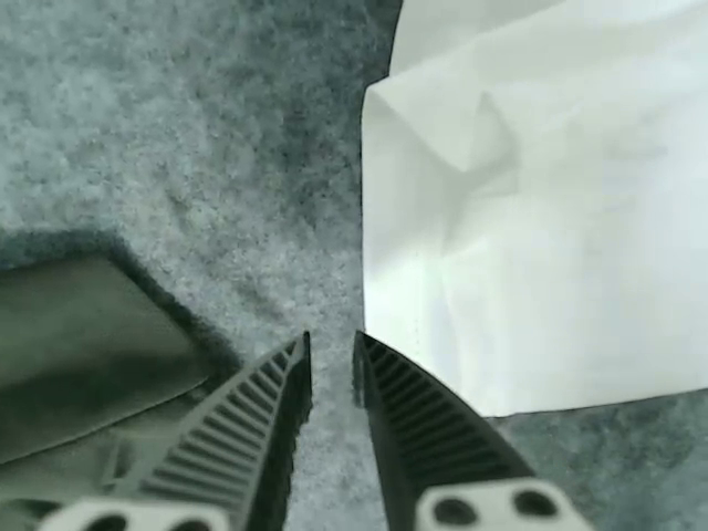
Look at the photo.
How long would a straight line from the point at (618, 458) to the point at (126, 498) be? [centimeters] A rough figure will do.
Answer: Around 19 cm.
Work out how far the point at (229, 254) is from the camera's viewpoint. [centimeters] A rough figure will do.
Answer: Roughly 14 cm.
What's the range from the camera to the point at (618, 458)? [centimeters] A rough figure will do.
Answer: It's roughly 20 cm from the lens.
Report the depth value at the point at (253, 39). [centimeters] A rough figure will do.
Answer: About 12 cm.
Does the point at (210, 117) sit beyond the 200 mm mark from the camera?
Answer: Nope.
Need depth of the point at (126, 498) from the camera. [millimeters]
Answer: Depth: 76 mm.
